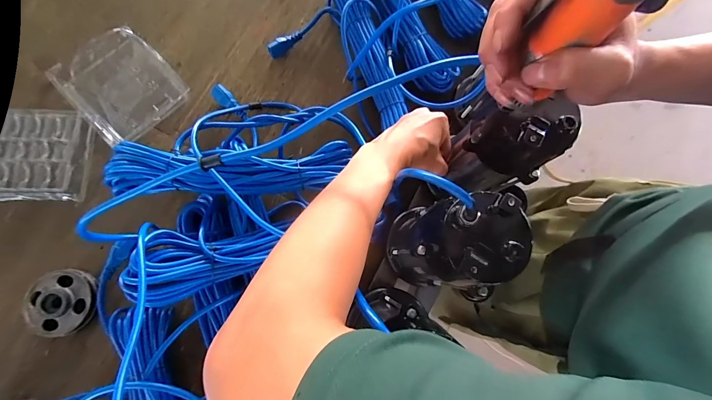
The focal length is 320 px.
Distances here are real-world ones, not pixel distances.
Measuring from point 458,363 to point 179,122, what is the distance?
1.848 feet

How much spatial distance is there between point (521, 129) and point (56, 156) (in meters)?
0.648

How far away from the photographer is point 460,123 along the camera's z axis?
533 millimetres

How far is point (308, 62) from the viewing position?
0.576 m

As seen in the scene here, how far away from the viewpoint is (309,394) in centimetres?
13.6

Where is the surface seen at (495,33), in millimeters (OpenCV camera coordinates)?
(88, -105, 206)

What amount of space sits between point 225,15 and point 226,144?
0.890 ft

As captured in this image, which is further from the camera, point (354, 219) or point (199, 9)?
point (199, 9)

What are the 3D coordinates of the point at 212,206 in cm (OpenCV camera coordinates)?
(-21.2, 0.9, 48.1)

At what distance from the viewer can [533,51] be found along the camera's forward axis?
21.7cm

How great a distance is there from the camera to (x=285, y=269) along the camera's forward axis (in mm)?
207

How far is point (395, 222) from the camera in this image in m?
0.503

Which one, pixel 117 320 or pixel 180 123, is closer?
pixel 117 320

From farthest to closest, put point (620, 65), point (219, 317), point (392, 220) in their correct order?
point (392, 220) > point (219, 317) > point (620, 65)

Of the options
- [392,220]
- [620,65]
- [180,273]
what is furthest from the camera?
[392,220]

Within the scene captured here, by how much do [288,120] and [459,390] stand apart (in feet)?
1.415

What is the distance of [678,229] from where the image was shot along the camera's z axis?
0.783ft

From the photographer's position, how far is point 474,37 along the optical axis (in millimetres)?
584

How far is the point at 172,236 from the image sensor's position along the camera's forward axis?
0.419 meters

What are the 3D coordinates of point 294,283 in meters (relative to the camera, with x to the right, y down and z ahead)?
(-0.037, 0.051, 0.198)

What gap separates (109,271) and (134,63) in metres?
0.347

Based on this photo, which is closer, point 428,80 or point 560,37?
point 560,37

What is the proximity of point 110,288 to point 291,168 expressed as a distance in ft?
1.039
